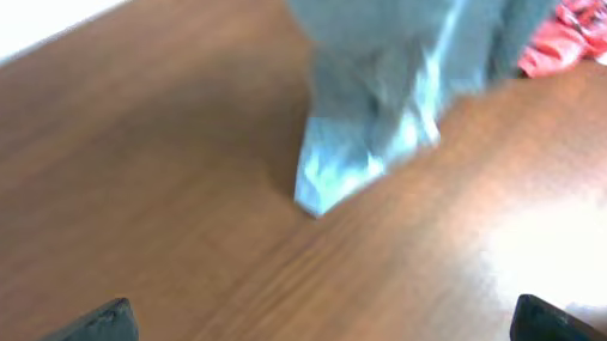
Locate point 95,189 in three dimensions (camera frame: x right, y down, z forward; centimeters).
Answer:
(-20.6, 1.9, 39.6)

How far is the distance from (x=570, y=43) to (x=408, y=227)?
35.1 cm

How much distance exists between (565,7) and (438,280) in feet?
1.329

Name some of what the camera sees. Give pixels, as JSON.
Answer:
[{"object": "T-shirt", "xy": [408, 72]}]

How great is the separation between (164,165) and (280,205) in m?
0.128

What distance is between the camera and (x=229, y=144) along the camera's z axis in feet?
1.413

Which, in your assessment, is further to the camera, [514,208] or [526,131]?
[526,131]

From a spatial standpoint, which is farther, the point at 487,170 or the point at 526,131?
the point at 526,131

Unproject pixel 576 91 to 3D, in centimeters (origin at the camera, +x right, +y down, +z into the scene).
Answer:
(37.2, -10.8, 50.6)

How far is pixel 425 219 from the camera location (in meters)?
0.406

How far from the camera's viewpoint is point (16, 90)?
441mm

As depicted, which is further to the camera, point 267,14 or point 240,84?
point 267,14

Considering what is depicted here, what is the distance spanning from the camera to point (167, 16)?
0.507 metres

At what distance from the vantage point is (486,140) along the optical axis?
1.502 feet

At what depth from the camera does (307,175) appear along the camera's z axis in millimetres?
399

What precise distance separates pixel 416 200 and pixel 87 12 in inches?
17.78

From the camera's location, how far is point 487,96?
490 millimetres

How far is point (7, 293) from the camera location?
0.348 metres
